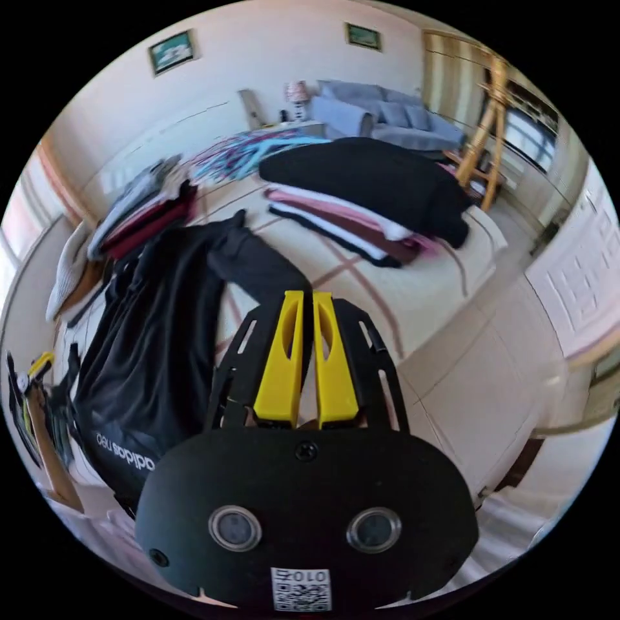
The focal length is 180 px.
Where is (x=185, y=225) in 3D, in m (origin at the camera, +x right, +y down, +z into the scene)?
(-0.332, -0.242, 0.383)

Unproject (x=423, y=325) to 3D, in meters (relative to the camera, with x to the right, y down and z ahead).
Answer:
(0.170, 0.014, 0.239)

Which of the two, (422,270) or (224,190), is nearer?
(422,270)

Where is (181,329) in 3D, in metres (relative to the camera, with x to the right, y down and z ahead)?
(-0.187, 0.019, 0.227)

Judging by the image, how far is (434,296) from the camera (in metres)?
0.231

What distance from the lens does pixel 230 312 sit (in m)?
0.244

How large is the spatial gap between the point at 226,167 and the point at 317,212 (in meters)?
0.572

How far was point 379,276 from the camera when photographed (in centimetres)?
24.1

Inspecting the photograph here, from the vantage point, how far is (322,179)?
0.675 ft

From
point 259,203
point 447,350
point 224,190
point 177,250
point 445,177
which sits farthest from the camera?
point 447,350

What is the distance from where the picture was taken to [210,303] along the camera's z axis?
244mm

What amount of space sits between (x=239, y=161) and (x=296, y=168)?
0.509 meters

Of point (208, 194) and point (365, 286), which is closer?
point (365, 286)

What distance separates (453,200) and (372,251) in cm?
13.8

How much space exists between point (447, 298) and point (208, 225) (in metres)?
0.482

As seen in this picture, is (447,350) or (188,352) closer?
(188,352)

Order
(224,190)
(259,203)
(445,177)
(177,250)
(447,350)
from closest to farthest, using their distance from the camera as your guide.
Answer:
(445,177) → (177,250) → (259,203) → (224,190) → (447,350)

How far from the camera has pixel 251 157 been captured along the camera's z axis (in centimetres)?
50.8

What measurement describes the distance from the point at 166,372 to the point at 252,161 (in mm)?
697

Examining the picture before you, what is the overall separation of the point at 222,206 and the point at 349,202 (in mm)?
367

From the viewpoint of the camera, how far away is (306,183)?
0.222 m

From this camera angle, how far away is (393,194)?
0.162 meters

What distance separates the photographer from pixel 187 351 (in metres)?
0.213
